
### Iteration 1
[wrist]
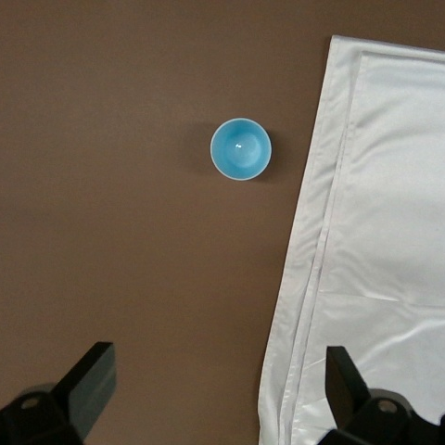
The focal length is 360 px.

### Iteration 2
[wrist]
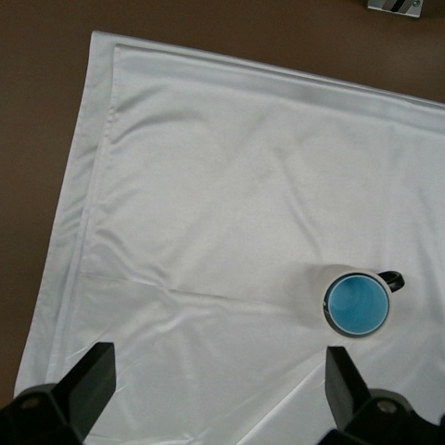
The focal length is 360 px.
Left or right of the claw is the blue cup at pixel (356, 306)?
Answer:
right
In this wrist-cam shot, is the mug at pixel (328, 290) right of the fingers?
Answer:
yes
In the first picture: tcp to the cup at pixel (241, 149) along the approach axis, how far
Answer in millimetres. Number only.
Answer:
377
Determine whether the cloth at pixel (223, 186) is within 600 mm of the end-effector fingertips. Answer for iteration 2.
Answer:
yes
